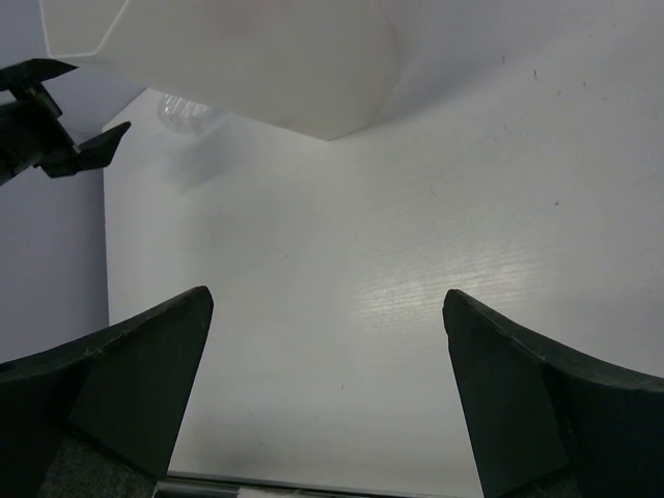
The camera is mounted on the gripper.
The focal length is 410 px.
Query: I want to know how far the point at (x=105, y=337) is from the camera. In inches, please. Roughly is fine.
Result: Approximately 4 in.
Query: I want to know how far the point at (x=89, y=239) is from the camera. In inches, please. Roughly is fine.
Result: Approximately 34 in.
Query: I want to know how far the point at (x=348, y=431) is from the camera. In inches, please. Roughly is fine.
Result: Approximately 18 in.
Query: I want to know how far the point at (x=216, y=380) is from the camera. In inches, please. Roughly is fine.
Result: Approximately 23 in.
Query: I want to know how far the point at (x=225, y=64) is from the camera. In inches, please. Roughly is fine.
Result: Approximately 12 in.
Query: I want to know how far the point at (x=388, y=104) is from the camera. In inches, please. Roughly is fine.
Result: Approximately 18 in.
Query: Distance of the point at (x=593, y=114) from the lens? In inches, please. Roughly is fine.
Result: Roughly 13 in.
